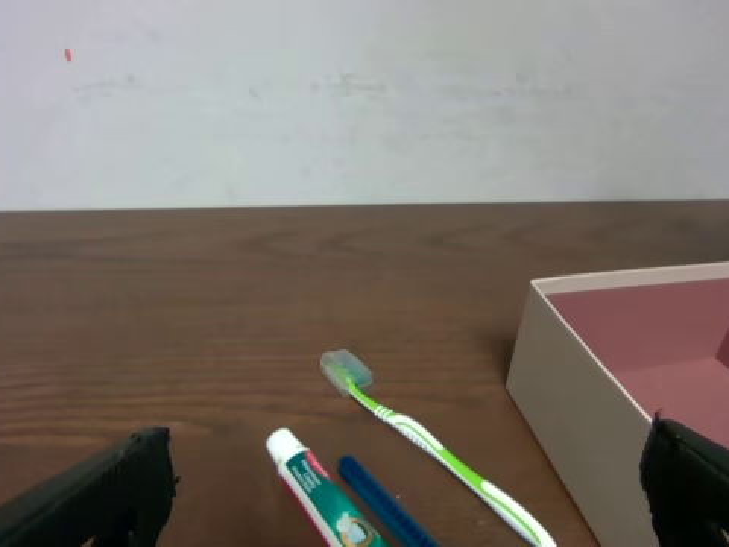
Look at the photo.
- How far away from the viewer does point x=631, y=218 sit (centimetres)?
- Around 61.9 centimetres.
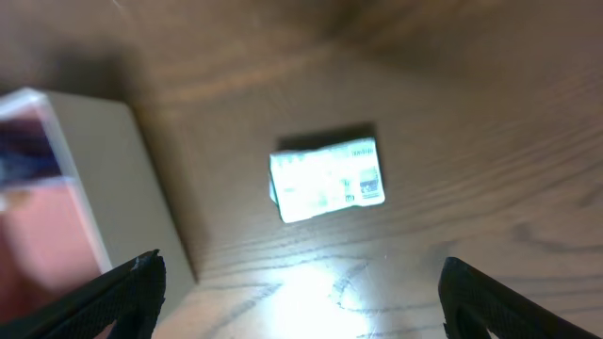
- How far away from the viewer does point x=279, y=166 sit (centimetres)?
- Around 24.8 centimetres.
